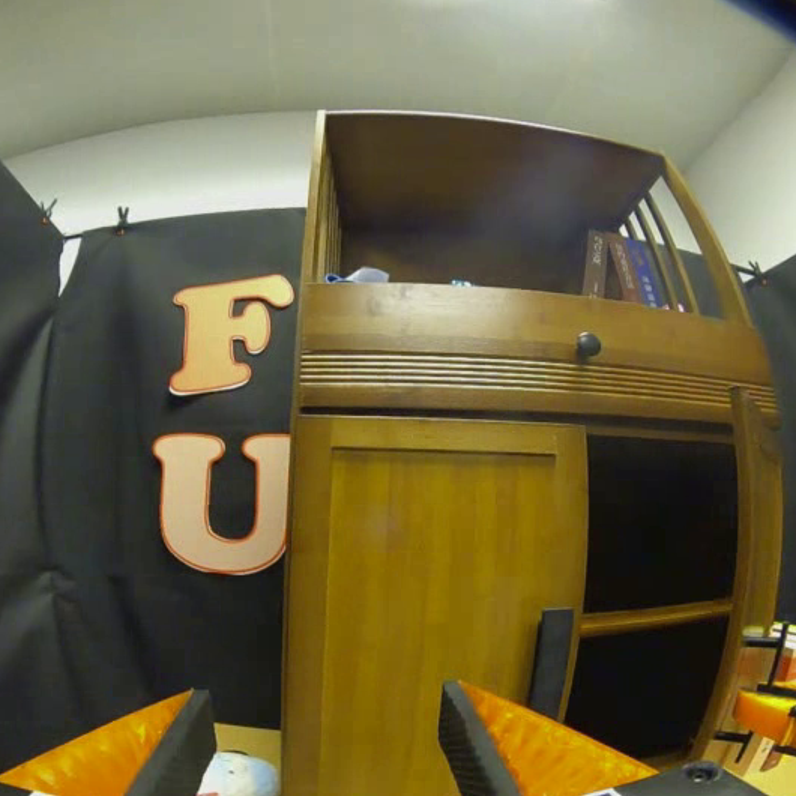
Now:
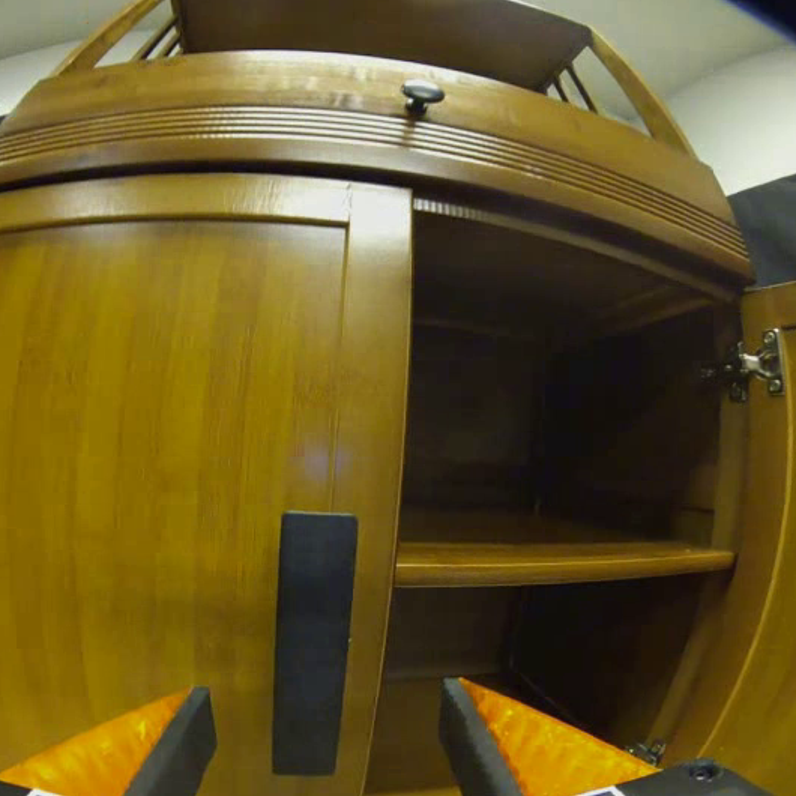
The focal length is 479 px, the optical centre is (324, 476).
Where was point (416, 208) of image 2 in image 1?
[589, 433]
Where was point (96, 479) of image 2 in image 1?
[438, 600]
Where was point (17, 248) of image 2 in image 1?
[367, 462]
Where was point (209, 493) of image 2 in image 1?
[497, 602]
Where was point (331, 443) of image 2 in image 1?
[553, 573]
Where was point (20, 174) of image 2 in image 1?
[349, 402]
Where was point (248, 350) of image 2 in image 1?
[514, 530]
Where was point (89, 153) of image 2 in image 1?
[397, 395]
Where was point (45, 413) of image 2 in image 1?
[407, 566]
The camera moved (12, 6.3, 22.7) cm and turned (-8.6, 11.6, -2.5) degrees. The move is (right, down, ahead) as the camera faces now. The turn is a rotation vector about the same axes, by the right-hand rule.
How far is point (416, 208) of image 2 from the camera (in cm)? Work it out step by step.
Same point in image 1: (589, 433)
Lens distortion: too large to triangulate
Estimated depth: about 22.1 cm
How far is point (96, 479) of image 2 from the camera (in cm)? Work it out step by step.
Same point in image 1: (438, 600)
Lens distortion: too large to triangulate
Estimated depth: about 20.9 cm
